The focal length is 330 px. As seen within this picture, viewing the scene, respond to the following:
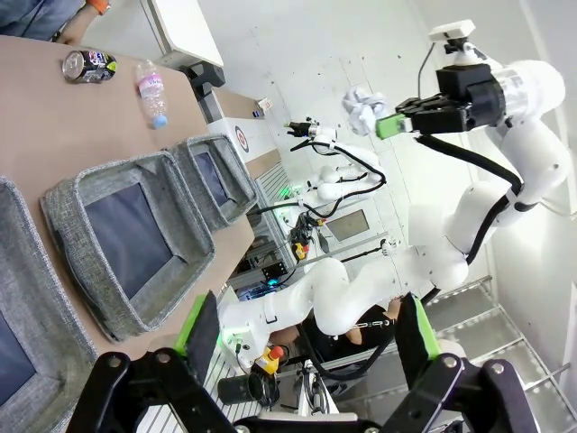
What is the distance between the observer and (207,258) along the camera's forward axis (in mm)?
598

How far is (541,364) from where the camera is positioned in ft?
8.14

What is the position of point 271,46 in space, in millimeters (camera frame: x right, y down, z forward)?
(-235, -1943, 3311)

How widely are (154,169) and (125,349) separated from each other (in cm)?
33.0

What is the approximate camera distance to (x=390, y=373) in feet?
9.79

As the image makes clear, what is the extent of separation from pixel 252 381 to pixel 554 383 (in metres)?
3.23

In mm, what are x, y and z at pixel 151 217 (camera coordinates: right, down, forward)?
(-262, -5, 569)

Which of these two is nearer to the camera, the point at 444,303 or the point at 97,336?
the point at 97,336

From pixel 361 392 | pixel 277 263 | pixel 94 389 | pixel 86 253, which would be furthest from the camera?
pixel 361 392

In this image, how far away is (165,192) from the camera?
1.950ft

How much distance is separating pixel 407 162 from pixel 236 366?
10.210ft

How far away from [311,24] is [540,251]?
3243mm

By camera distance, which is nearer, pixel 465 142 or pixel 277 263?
pixel 277 263

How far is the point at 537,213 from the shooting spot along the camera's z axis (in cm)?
219.3

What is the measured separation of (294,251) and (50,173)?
70.81 inches

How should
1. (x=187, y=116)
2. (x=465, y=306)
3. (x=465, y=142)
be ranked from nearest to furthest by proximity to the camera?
(x=187, y=116) < (x=465, y=142) < (x=465, y=306)

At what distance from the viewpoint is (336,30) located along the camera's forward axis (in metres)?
3.19

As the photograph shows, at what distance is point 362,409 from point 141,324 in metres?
3.04

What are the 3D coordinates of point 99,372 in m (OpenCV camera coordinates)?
(-0.063, 0.049, 0.086)

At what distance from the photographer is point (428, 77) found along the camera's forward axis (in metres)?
3.22

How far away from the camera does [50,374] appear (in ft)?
0.85

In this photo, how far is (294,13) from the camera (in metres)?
3.14

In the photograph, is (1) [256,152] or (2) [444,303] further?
(2) [444,303]
